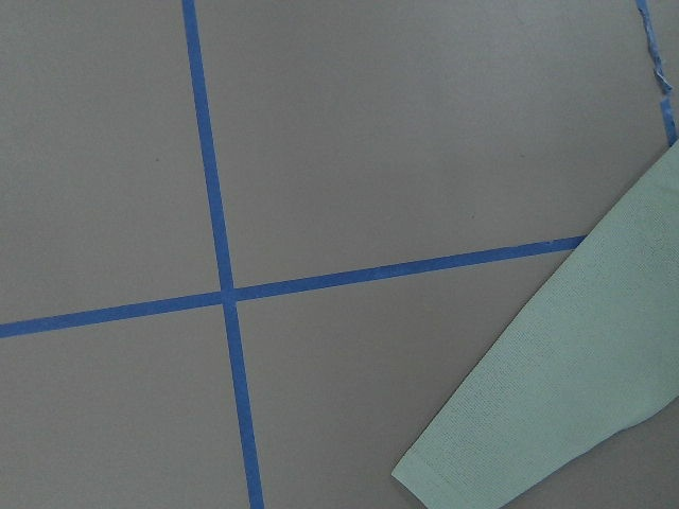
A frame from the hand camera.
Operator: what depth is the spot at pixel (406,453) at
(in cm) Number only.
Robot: 37.6
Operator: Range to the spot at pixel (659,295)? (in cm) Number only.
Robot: 41.3
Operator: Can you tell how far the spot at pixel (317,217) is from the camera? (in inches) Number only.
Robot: 15.4
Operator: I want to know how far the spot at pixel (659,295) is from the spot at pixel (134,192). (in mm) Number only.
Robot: 435
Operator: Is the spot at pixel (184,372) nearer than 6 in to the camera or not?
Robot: no
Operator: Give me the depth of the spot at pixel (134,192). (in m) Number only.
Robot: 0.379
